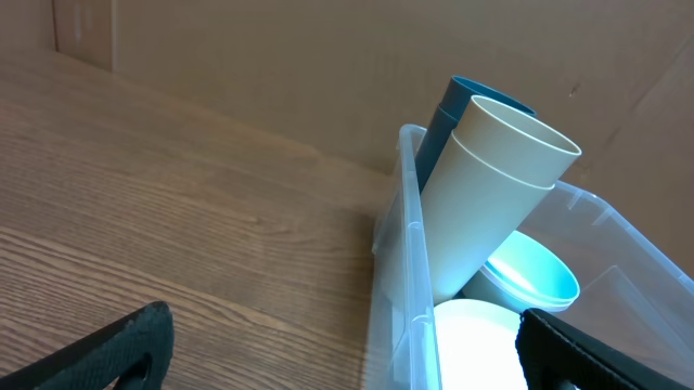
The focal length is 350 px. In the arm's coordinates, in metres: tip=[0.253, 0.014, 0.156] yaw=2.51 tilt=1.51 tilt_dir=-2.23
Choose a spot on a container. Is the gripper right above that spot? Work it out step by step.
Container: at (632, 309)
Where the gripper would land: below the picture
Error right in the picture ≈ 0.337 m
Error up in the picture ≈ 0.182 m
Picture right, in the arm's axes = (cos(yaw), sin(yaw)) = (cos(2.51), sin(2.51)) = (-0.807, 0.590)
Picture up, in the arm's axes = (-sin(yaw), cos(yaw)) = (-0.590, -0.807)
Move = error right * picture right + error up * picture up = 0.337 * (-0.807, 0.590) + 0.182 * (-0.590, -0.807) = (-0.379, 0.052) m
Target = tip + move = (0.253, 0.014) + (-0.379, 0.052) = (-0.126, 0.066) m
Length of the move = sqrt((-0.379)^2 + 0.052^2) = 0.383 m
Lined up (within 0.02 m)? 0.383 >= 0.02, so no
